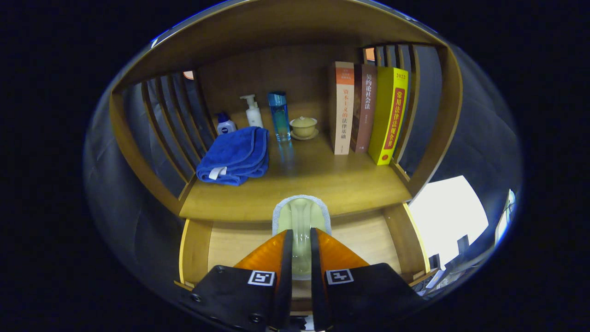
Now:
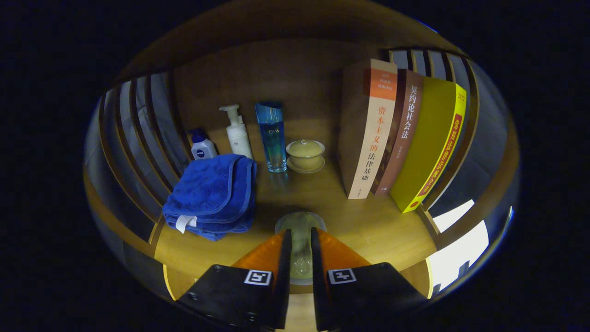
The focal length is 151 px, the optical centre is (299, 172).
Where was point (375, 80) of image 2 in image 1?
[339, 74]
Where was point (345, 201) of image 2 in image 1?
[333, 157]
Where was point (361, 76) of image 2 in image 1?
[332, 72]
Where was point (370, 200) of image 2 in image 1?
[351, 156]
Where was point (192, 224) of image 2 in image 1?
[223, 173]
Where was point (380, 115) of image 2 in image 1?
[345, 94]
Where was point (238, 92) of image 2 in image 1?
[254, 85]
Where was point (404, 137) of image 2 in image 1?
[367, 107]
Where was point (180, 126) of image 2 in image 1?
[207, 111]
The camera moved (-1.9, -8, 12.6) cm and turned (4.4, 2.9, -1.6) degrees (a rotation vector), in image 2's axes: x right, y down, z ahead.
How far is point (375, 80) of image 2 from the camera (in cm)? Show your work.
Match in image 1: (339, 74)
Lens distortion: too large to triangulate
Estimated depth ≈ 13.8 cm
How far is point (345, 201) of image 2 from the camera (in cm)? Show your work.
Match in image 1: (333, 157)
Lens distortion: too large to triangulate
Estimated depth ≈ 27.7 cm
